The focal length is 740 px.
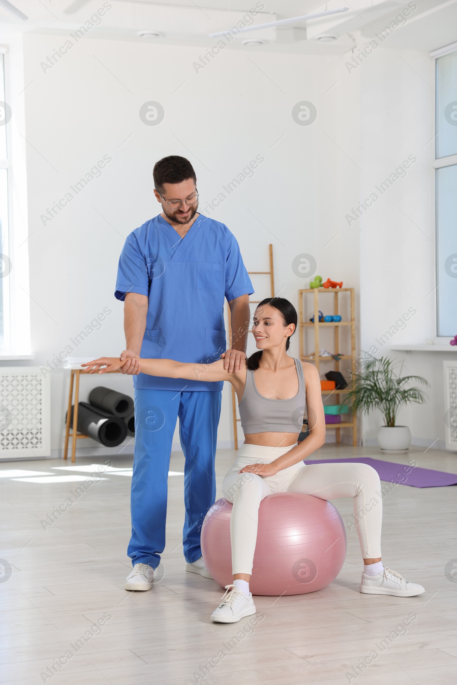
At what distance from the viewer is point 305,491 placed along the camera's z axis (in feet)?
7.39

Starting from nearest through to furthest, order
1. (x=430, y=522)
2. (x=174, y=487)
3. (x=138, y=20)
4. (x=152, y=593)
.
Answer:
(x=152, y=593) < (x=430, y=522) < (x=174, y=487) < (x=138, y=20)

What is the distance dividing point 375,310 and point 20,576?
12.8ft

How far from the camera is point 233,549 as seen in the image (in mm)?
2029

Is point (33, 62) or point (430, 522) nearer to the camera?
point (430, 522)

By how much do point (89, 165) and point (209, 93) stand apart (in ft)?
3.61

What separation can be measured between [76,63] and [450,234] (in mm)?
3091

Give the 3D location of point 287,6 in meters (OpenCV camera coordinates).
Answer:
(0.42, -2.38, 5.21)

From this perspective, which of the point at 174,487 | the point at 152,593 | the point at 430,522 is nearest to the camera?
the point at 152,593

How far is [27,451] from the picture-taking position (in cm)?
518

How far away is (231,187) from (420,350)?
1925 millimetres

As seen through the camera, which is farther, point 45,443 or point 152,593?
point 45,443

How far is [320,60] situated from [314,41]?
1.15 feet

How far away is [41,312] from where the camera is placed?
5.29 metres

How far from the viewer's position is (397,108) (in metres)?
5.73

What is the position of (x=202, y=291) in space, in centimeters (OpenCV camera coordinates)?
(-9, -17, 244)

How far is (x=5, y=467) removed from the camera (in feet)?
16.3

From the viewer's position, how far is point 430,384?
18.3ft

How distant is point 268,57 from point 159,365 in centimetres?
429

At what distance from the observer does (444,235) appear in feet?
19.0

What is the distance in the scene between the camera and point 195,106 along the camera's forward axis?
5.60m

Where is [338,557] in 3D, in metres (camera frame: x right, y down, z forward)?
(0.33, 0.65, 2.22)

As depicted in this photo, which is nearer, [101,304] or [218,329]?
[218,329]
